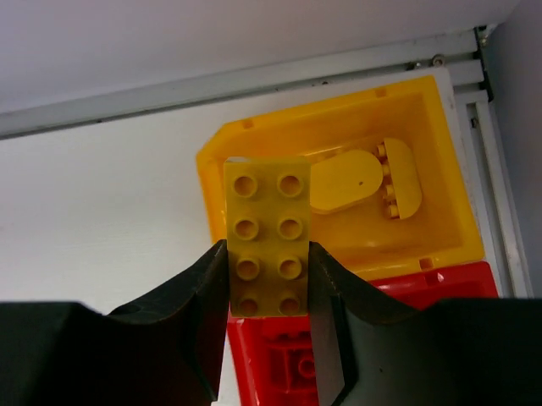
Q: Can you tell how far the surface at (246,205) is from the camera?
A: Approx. 12.8 centimetres.
Q: Estimate how far from the lens the surface at (24,27) is.
A: Approx. 23.2 centimetres.
Q: Give the depth of the surface at (340,310) relative to the camera.
A: Approx. 8.4 centimetres.
